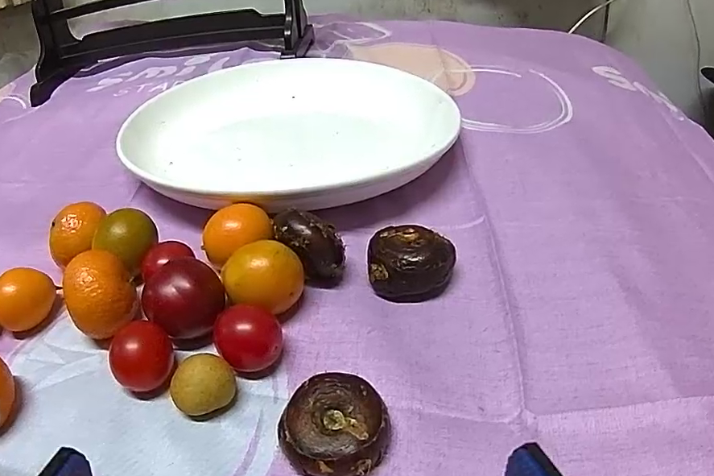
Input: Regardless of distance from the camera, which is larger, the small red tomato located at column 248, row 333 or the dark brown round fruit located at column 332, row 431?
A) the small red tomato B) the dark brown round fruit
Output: B
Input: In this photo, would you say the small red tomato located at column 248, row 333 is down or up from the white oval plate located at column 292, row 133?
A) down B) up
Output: A
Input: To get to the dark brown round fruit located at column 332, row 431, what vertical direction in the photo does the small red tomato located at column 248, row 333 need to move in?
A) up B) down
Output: B
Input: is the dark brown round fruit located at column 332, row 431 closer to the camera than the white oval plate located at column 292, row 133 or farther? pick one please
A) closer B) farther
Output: A
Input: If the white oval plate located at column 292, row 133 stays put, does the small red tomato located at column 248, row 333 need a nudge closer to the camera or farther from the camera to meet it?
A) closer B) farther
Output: B
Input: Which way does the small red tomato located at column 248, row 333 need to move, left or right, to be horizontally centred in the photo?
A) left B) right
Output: B
